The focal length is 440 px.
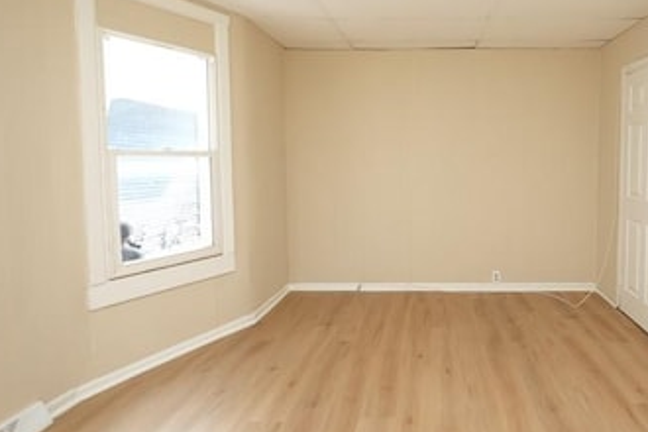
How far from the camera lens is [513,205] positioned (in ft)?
13.6

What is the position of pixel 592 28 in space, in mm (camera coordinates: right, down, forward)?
(2260, -1595, 3157)

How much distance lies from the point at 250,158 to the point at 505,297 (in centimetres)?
267

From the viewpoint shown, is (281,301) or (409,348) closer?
(409,348)

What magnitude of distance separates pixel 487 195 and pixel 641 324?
71.4 inches

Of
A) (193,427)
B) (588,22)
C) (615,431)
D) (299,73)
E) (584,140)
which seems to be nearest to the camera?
(615,431)

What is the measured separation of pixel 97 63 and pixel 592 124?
3.99 metres

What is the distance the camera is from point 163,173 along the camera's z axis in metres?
3.37

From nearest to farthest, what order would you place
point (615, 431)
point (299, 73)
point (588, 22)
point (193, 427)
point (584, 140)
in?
point (615, 431), point (193, 427), point (588, 22), point (584, 140), point (299, 73)

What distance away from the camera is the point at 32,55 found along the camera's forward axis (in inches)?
102

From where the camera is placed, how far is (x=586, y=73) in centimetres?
377

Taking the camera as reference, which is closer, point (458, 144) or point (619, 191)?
point (619, 191)

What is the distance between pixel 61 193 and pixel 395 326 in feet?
7.59

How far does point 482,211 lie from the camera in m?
4.23

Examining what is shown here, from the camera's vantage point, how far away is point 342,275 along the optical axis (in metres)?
4.70

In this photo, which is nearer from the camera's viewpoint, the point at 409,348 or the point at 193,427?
the point at 193,427

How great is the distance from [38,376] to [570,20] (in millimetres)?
4047

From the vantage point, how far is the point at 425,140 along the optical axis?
14.2ft

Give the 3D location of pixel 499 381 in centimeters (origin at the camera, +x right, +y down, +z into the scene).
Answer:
(107, 99, 252)

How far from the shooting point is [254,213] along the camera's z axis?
4.00 m

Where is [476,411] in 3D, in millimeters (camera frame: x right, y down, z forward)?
(823, 1027, 2260)

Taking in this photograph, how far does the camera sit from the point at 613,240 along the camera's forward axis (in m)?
3.51

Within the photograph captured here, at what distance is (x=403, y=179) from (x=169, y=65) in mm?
2240
